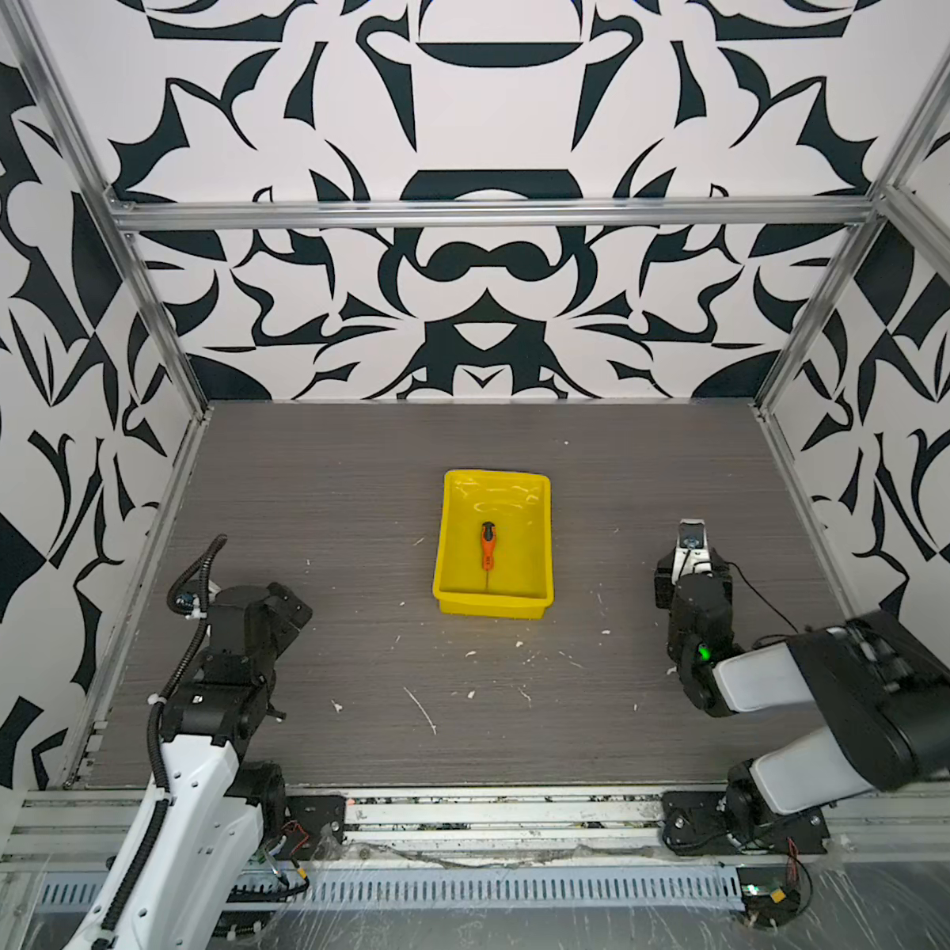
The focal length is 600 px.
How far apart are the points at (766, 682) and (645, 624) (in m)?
0.323
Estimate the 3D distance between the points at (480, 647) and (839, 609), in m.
0.580
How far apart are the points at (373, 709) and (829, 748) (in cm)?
56.0
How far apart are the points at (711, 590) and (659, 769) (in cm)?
26.9
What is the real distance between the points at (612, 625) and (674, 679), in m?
0.114
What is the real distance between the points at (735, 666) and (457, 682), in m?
0.386
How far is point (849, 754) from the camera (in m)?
0.485
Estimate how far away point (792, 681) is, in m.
0.568
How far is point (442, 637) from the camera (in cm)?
92.3
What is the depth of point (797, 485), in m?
1.166
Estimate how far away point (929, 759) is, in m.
0.443
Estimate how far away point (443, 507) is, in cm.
98.1
